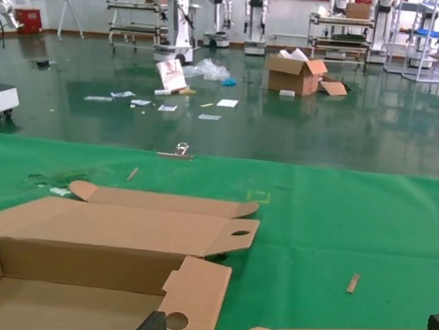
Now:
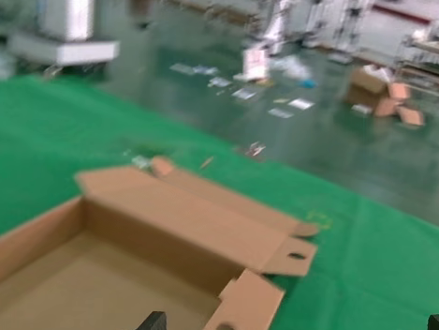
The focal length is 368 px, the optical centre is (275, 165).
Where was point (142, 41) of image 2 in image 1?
[46, 80]
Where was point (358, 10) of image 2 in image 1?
[261, 0]
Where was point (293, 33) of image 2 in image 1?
[204, 36]
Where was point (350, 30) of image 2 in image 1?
[259, 21]
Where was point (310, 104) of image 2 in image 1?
[237, 101]
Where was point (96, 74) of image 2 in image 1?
[5, 124]
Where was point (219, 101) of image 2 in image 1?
[146, 120]
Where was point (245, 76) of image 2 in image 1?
[166, 89]
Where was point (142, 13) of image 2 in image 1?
[39, 52]
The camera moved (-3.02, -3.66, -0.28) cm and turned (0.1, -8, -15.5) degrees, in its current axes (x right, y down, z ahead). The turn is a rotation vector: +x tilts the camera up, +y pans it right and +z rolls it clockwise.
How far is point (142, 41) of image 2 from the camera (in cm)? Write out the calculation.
Same point in image 1: (46, 80)
Lens distortion: small
Without the rotation = (46, 80) rotated by (-0.1, 8, 15.5) degrees = (139, 39)
Parallax in x = 139 - 142 = -3 px, too small to triangulate
Depth by eye: about 436.5 cm
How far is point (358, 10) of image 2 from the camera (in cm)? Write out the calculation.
Same point in image 1: (261, 0)
Lens distortion: small
Without the rotation = (261, 0) rotated by (-0.1, 8, 15.5) degrees = (357, 8)
Parallax in y = 8 - 10 = -2 px, too small to triangulate
Depth by eye: about 580.9 cm
